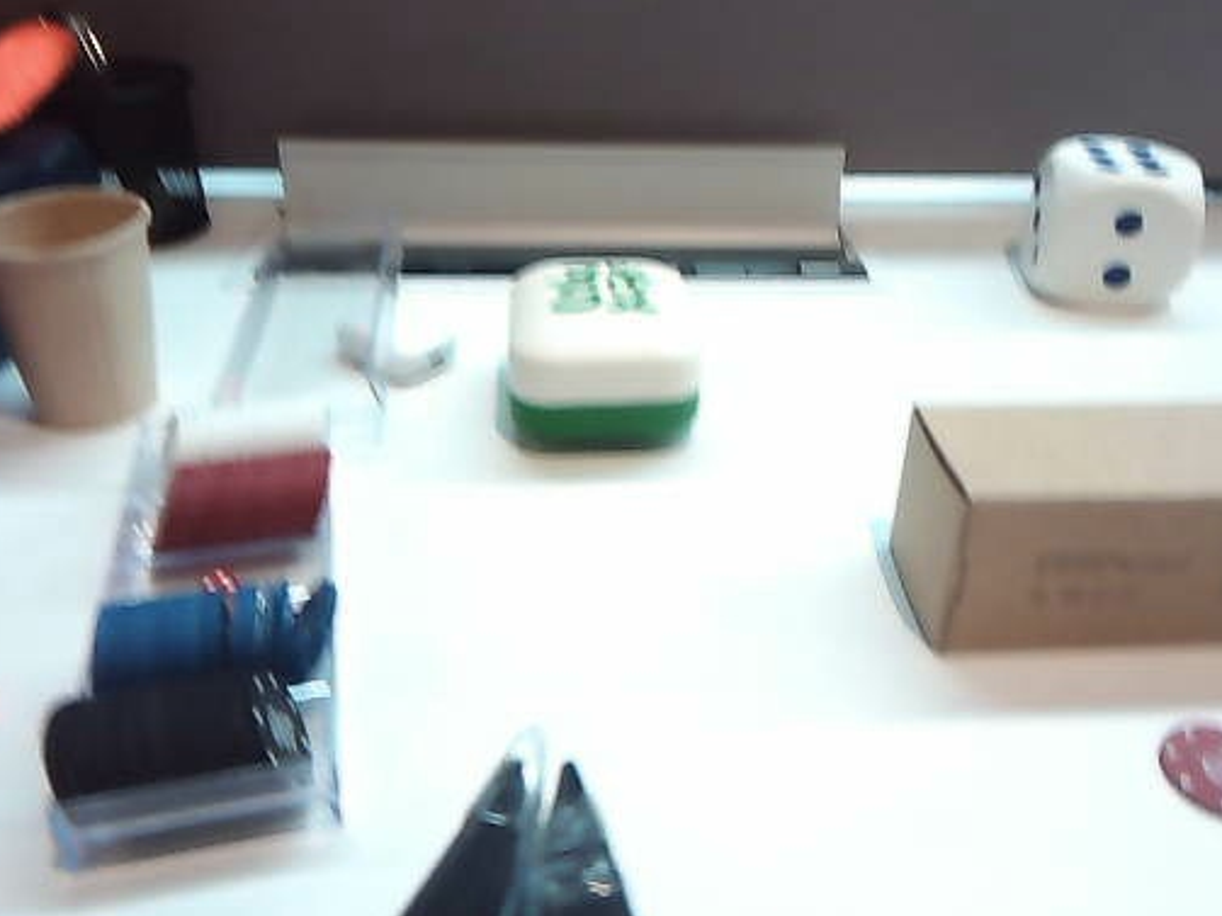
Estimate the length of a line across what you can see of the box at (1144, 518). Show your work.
True span ≈ 8.7 cm
Endpoints: (1143, 403), (1146, 644)
Span in the image = √((1146 - 1143)² + (644 - 403)²) = 241 px
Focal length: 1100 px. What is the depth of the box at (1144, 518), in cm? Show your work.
Depth = focal length × true span / span in the image = 1100 × 8.7 / 241 = 39.7 cm
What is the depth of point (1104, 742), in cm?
35.7
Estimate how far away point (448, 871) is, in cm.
8.2
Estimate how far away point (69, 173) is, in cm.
58.1
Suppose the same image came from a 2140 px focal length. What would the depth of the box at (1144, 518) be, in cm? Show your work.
Depth = focal length × true span / span in the image = 2140 × 8.7 / 241 = 77.3 cm
